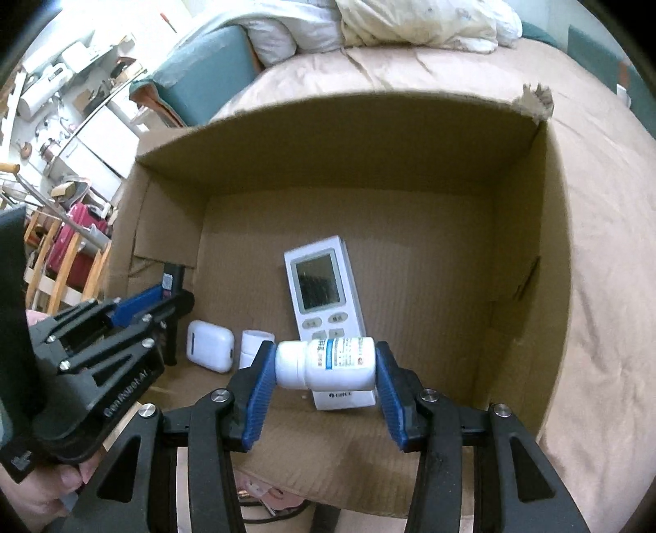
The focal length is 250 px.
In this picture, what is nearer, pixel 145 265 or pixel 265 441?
pixel 265 441

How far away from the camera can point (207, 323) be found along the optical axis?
214 millimetres

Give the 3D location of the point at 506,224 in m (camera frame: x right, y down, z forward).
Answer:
(0.114, -0.038, 0.127)

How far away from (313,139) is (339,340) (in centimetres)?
11.1

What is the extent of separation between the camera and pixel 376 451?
12.2cm

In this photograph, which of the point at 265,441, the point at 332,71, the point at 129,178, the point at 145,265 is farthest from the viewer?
the point at 332,71

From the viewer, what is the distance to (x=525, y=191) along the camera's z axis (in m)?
0.095

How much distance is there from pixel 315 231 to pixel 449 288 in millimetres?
110

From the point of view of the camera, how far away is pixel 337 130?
11.7 cm

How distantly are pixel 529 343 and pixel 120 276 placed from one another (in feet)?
0.888

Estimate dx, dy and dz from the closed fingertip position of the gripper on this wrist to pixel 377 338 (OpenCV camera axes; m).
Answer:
(0.035, 0.002, 0.044)

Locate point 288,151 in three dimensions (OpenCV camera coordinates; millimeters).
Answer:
(-24, -86, 145)

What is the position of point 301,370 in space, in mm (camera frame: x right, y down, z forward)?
(-11, 37, 106)

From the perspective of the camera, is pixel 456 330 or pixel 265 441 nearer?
pixel 265 441

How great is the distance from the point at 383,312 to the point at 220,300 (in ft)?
0.484

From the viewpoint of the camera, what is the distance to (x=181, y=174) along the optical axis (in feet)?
0.586

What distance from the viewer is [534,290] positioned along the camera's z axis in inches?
3.37

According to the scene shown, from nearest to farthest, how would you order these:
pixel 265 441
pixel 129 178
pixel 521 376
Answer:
pixel 521 376 → pixel 265 441 → pixel 129 178

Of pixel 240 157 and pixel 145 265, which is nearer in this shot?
pixel 240 157

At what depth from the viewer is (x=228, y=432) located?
6.2cm

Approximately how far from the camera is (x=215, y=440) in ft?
0.177

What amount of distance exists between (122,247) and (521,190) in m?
0.277

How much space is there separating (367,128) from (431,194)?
0.083 metres

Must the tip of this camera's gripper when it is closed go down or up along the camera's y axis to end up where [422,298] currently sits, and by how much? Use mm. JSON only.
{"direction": "up", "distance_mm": 26}

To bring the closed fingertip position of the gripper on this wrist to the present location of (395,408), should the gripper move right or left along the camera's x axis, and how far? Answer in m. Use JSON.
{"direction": "right", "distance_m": 0.021}

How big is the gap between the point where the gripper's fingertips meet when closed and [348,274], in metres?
0.062

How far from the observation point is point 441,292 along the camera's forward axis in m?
0.163
